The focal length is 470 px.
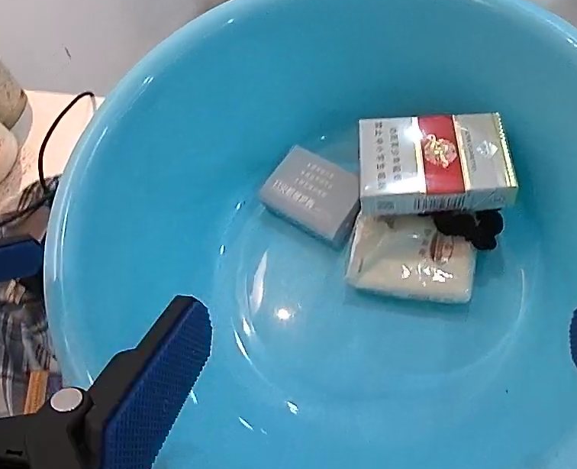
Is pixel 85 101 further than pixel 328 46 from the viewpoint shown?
Yes

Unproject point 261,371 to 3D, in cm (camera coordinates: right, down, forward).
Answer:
(-1.9, 8.3, 27.9)

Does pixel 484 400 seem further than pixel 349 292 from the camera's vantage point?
No

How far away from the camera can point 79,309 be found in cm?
19.8

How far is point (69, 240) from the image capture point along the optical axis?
21.2 cm

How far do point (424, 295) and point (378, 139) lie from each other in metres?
0.094

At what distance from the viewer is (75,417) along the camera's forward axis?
75mm

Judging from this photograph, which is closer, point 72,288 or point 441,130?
point 72,288

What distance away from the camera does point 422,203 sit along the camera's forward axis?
0.815 feet

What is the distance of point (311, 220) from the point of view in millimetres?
295

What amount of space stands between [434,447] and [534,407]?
5.4 cm

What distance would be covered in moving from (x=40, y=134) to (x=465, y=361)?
1.444 ft

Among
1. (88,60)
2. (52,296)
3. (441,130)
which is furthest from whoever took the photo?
(88,60)

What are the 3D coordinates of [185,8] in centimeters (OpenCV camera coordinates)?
(-34.1, -66.4, 128.5)

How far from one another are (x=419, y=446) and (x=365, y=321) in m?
0.086

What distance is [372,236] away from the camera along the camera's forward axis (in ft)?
0.898

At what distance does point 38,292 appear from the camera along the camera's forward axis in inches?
13.35

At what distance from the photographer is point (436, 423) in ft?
0.768

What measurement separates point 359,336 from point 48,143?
353 millimetres

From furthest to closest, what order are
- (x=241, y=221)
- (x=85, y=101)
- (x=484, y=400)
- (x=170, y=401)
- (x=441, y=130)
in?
1. (x=85, y=101)
2. (x=241, y=221)
3. (x=441, y=130)
4. (x=484, y=400)
5. (x=170, y=401)

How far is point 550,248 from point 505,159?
0.060m

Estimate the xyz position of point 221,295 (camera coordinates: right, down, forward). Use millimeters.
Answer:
(-44, 40, 305)

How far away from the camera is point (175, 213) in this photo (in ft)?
0.931
